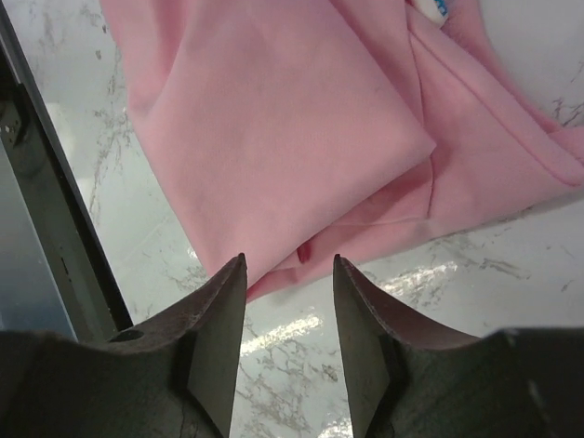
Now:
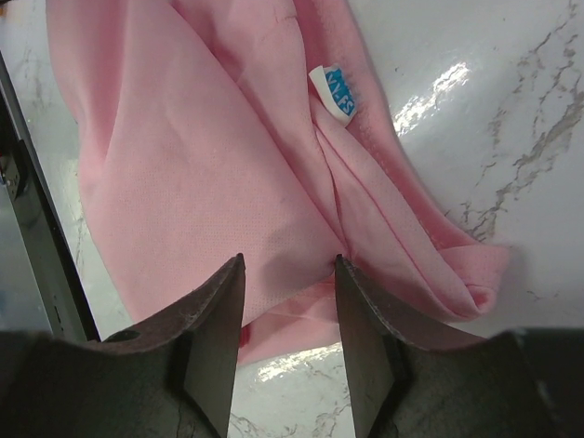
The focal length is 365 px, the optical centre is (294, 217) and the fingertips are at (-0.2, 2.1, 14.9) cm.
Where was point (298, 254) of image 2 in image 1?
[385, 153]
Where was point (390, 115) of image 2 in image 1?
[483, 19]
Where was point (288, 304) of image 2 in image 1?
[359, 214]
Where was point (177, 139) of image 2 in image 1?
[260, 39]
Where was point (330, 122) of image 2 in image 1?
[423, 24]
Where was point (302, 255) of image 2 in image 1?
[389, 155]
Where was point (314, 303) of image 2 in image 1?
[393, 206]
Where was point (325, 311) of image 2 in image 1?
[409, 210]
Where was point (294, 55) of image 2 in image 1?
out of view
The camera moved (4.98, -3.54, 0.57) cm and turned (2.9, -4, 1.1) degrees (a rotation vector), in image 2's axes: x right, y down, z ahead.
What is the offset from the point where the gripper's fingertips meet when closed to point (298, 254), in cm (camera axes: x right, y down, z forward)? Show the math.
Match in image 1: (385, 153)
Lens distortion: small
Without the rotation = (385, 153) rotated by (-2.9, 4, -1.1) degrees = (411, 169)
Shift in x = 411 - 298 = 113 px
Pixels from centre = 411 - 294 = 117 px
Depth = (focal length · move right - pixels from centre · move ahead) / shift = (365 · 4.98 - 117 · 0.57) / 113 = (1817.7 - 66.69) / 113 = 1751.01 / 113 = 15.5 cm
Right of the camera = (x - centre x) · depth / focal length = (298 - 294) · 15.5 / 365 = 0.2 cm
Down from the camera = (y - centre y) · depth / focal length = (254 - 217) · 15.5 / 365 = 1.6 cm
From the fingertips = (right, down, depth) - fingertips = (0.2, 1.6, 15.5) - (-0.2, 2.1, 14.9) = (0.4, -0.5, 0.6) cm
Between the fingers? maybe
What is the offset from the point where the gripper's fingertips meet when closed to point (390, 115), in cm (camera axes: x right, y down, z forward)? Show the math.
Match in image 1: (483, 19)
Lens distortion: small
Without the rotation = (483, 19) rotated by (-2.9, 4, -1.1) degrees = (507, 31)
Shift in x = 507 - 390 = 117 px
Pixels from centre = 507 - 294 = 213 px
Depth = (focal length · move right - pixels from centre · move ahead) / shift = (365 · 4.98 - 213 · 0.57) / 117 = (1817.7 - 121.41) / 117 = 1696.29 / 117 = 14.5 cm
Right of the camera = (x - centre x) · depth / focal length = (390 - 294) · 14.5 / 365 = 3.8 cm
Down from the camera = (y - centre y) · depth / focal length = (115 - 217) · 14.5 / 365 = -4.1 cm
From the fingertips = (right, down, depth) - fingertips = (3.8, -4.1, 14.5) - (-0.2, 2.1, 14.9) = (4.0, -6.2, -0.4) cm
Between the fingers? no
